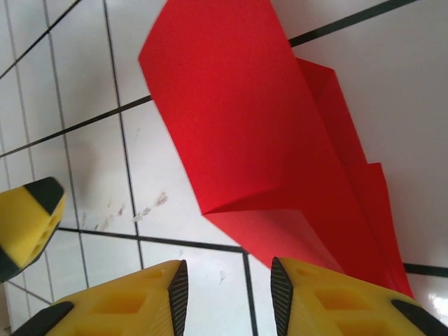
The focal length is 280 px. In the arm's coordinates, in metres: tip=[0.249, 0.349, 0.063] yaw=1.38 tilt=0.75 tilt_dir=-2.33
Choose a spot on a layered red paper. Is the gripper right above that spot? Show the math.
Layered red paper: at (255, 115)
Where the gripper would land: (288, 237)
Offset right in the picture ~ -0.016 m
Offset up in the picture ~ 0.056 m
Picture right, in the arm's axes = (cos(yaw), sin(yaw)) = (cos(1.38), sin(1.38)) = (0.190, 0.982)
Picture up, in the arm's axes = (-sin(yaw), cos(yaw)) = (-0.982, 0.190)
Move = offset right * picture right + offset up * picture up = -0.016 * (0.190, 0.982) + 0.056 * (-0.982, 0.190) = (-0.058, -0.005) m
Goal = tip + move = (0.249, 0.349) + (-0.058, -0.005) = (0.191, 0.344) m
Length of the move = sqrt((-0.058)**2 + (-0.005)**2) = 0.058 m
Lined up (within 0.02 m)? 0.058 >= 0.02, so no
